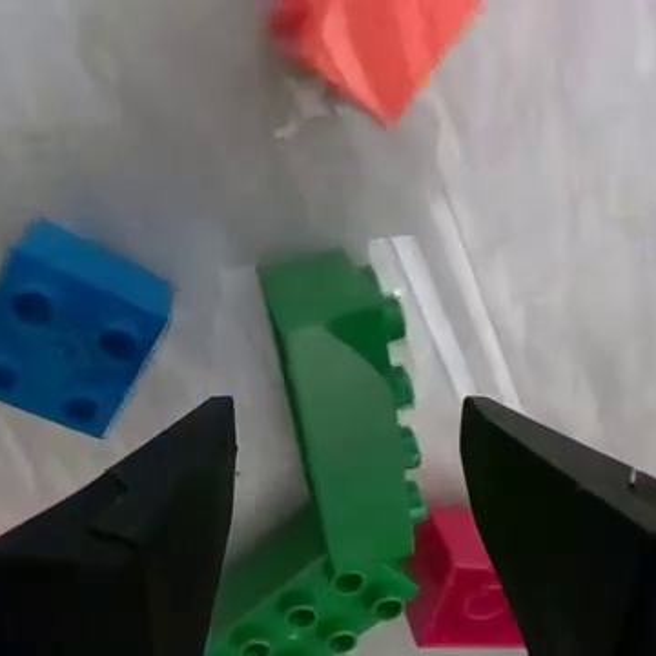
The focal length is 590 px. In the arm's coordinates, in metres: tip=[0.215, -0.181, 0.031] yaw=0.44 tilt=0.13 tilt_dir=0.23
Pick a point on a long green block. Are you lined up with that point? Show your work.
Long green block: at (338, 429)
Where the gripper would land: (334, 410)
Gap right in the picture ≈ 0.001 m
Gap up in the picture ≈ -0.005 m
Picture right, in the arm's axes = (cos(yaw), sin(yaw)) = (cos(0.44), sin(0.44)) = (0.905, 0.426)
Picture up, in the arm's axes = (-sin(yaw), cos(yaw)) = (-0.426, 0.905)
Move = gap right * picture right + gap up * picture up = 0.001 * (0.905, 0.426) + (-0.005) * (-0.426, 0.905) = (0.003, -0.004) m
Target = tip + move = (0.215, -0.181) + (0.003, -0.004) = (0.218, -0.185) m
Distance to move = sqrt(0.003^2 + (-0.004)^2) = 0.005 m
Lined up (within 0.02 m)? 0.005 < 0.02, so yes
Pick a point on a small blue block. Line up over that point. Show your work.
Small blue block: at (62, 327)
Where the gripper would land: (334, 410)
Gap right in the picture ≈ -0.051 m
Gap up in the picture ≈ 0.015 m
Picture right, in the arm's axes = (cos(yaw), sin(yaw)) = (cos(0.44), sin(0.44)) = (0.905, 0.426)
Picture up, in the arm's axes = (-sin(yaw), cos(yaw)) = (-0.426, 0.905)
Move = gap right * picture right + gap up * picture up = -0.051 * (0.905, 0.426) + 0.015 * (-0.426, 0.905) = (-0.053, -0.008) m
Target = tip + move = (0.215, -0.181) + (-0.053, -0.008) = (0.162, -0.189) m
Distance to move = sqrt((-0.053)^2 + (-0.008)^2) = 0.054 m
Lined up before the move (within 0.02 m)? 0.054 >= 0.02, so no
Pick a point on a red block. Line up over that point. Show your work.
Red block: at (452, 582)
Where the gripper would land: (334, 410)
Gap right in the picture ≈ 0.037 m
Gap up in the picture ≈ -0.063 m
Picture right, in the arm's axes = (cos(yaw), sin(yaw)) = (cos(0.44), sin(0.44)) = (0.905, 0.426)
Picture up, in the arm's axes = (-sin(yaw), cos(yaw)) = (-0.426, 0.905)
Move = gap right * picture right + gap up * picture up = 0.037 * (0.905, 0.426) + (-0.063) * (-0.426, 0.905) = (0.060, -0.041) m
Target = tip + move = (0.215, -0.181) + (0.060, -0.041) = (0.275, -0.222) m
Distance to move = sqrt(0.060^2 + (-0.041)^2) = 0.073 m
Lined up before the move (within 0.02 m)? 0.073 >= 0.02, so no
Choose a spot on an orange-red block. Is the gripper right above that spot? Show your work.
Orange-red block: at (367, 44)
Where the gripper would land: (334, 410)
Gap right in the picture ≈ 0.003 m
Gap up in the picture ≈ 0.064 m
Picture right, in the arm's axes = (cos(yaw), sin(yaw)) = (cos(0.44), sin(0.44)) = (0.905, 0.426)
Picture up, in the arm's axes = (-sin(yaw), cos(yaw)) = (-0.426, 0.905)
Move = gap right * picture right + gap up * picture up = 0.003 * (0.905, 0.426) + 0.064 * (-0.426, 0.905) = (-0.025, 0.059) m
Target = tip + move = (0.215, -0.181) + (-0.025, 0.059) = (0.190, -0.122) m
Distance to move = sqrt((-0.025)^2 + 0.059^2) = 0.064 m
Lined up (within 0.02 m)? 0.064 >= 0.02, so no
